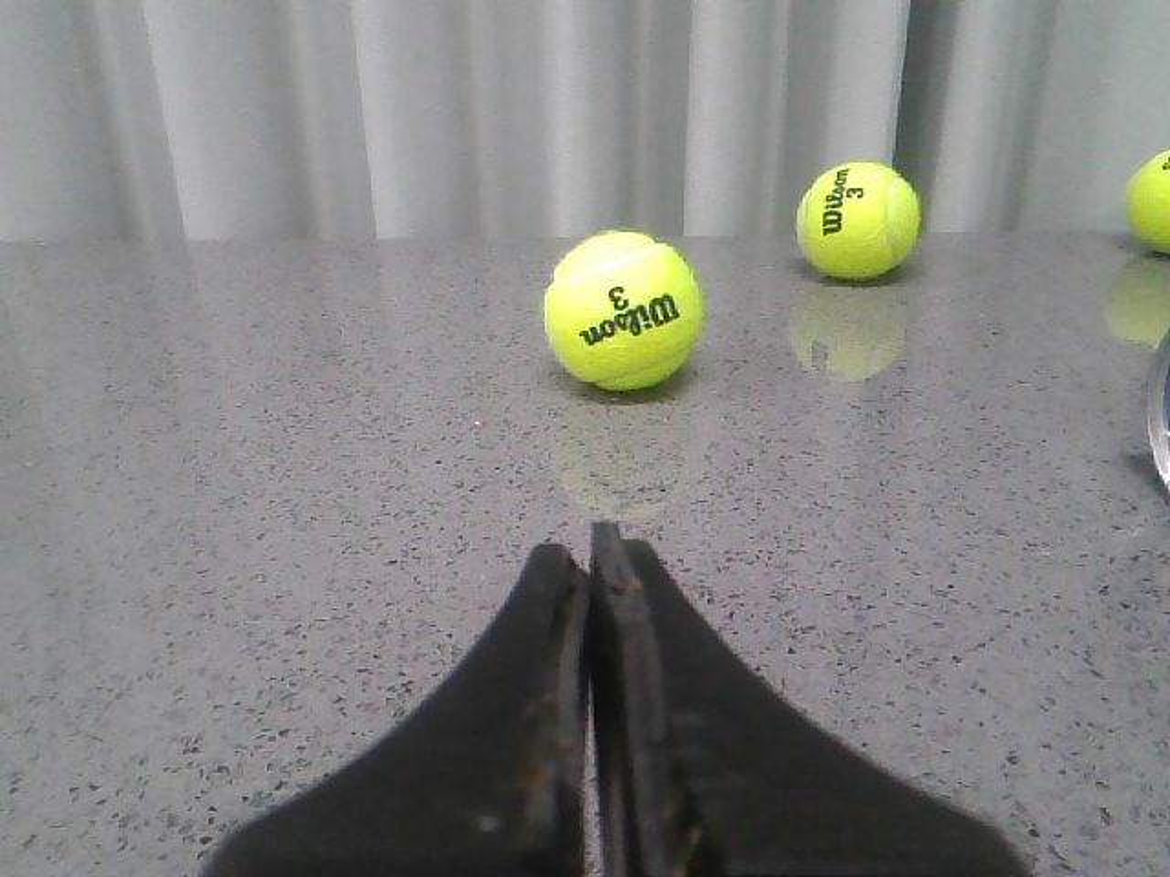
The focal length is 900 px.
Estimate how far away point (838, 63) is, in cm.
60.3
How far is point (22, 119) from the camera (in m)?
0.635
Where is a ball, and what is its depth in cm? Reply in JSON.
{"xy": [624, 296], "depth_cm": 35.2}
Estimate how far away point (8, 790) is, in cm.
19.5
